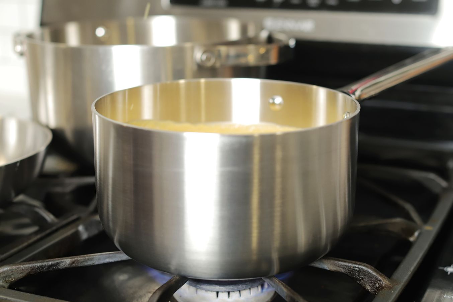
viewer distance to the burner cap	0.601 m.
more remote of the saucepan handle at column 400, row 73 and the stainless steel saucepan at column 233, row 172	The saucepan handle.
